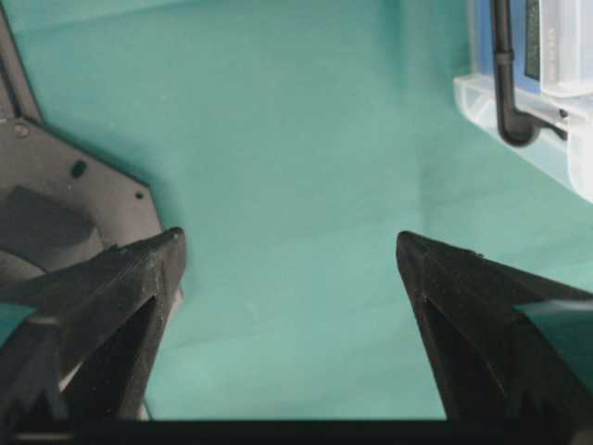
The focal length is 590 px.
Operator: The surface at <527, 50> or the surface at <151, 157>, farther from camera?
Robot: The surface at <151, 157>
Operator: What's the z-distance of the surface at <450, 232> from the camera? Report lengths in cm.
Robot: About 44.8 cm
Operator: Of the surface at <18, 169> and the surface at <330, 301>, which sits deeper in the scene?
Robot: The surface at <330, 301>
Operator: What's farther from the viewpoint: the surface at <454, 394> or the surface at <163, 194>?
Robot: The surface at <163, 194>
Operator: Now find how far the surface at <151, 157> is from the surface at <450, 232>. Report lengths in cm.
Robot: About 22.7 cm
